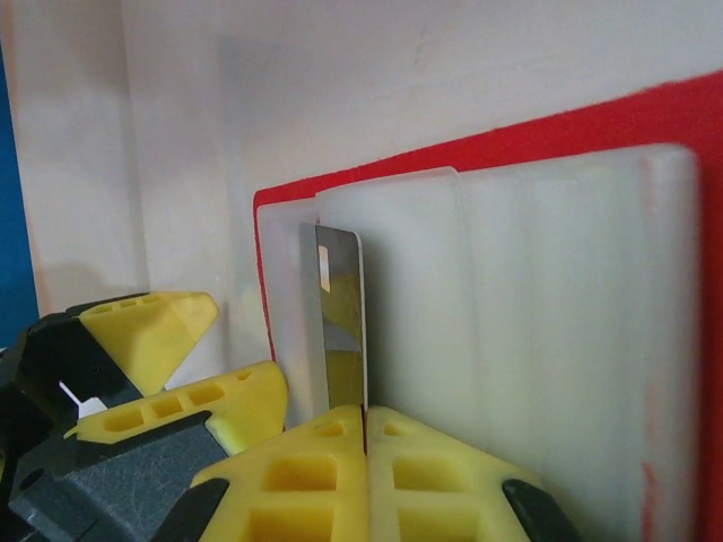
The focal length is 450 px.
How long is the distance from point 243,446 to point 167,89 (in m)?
0.301

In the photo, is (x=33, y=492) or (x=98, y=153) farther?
(x=98, y=153)

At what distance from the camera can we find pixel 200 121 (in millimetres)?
254

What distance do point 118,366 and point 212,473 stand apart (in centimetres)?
18.6

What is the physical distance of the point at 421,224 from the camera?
0.088 meters

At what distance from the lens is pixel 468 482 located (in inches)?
2.58

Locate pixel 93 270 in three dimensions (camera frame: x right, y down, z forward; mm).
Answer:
(-349, -1, 578)

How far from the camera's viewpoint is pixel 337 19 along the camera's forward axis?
11.7cm

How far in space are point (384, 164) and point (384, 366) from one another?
0.047m

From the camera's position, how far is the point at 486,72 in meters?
0.077

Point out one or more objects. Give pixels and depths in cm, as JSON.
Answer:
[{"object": "card", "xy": [342, 328], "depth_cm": 10.7}]

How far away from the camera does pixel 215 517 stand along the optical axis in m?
0.055

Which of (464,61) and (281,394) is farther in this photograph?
(281,394)

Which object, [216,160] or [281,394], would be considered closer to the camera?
[281,394]

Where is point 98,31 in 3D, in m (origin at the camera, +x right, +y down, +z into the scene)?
(-0.335, -0.309, 0.564)

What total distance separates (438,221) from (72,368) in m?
0.208

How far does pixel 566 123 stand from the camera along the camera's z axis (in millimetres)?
64

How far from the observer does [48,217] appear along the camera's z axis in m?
0.548
